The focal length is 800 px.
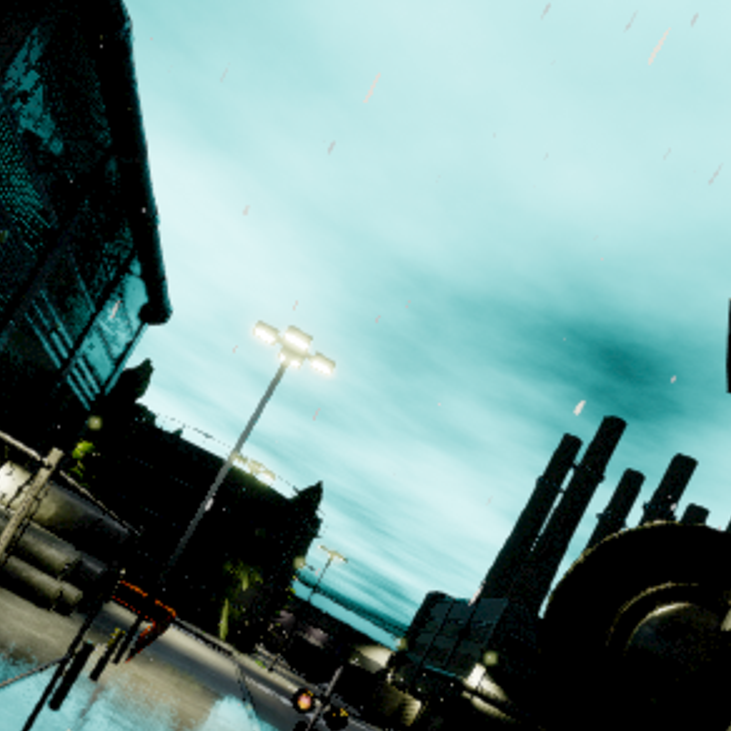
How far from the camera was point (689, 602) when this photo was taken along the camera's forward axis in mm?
2020

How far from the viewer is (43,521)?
28.6 meters

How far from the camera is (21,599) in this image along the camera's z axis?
22034 millimetres

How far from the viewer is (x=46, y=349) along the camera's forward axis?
30.5 m

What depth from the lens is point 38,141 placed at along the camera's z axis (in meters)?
22.9

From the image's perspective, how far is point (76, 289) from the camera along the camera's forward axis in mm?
30745

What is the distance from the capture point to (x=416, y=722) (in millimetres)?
72936

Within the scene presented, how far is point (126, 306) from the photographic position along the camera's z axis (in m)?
38.4
